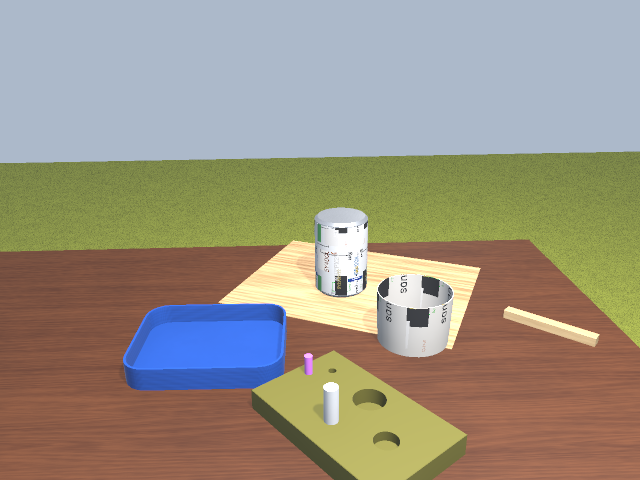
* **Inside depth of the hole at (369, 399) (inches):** 0.7 inches
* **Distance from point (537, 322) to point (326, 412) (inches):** 13.2 inches
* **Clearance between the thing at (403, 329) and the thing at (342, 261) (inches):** 3.2 inches
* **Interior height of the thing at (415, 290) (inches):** 2.3 inches
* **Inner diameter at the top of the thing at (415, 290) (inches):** 3.4 inches
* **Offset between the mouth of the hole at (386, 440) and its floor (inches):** 0.4 inches
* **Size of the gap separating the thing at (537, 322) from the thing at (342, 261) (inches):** 7.5 inches
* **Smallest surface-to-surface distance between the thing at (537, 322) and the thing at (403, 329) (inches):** 3.6 inches
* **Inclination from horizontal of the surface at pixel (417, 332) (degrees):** 88 degrees
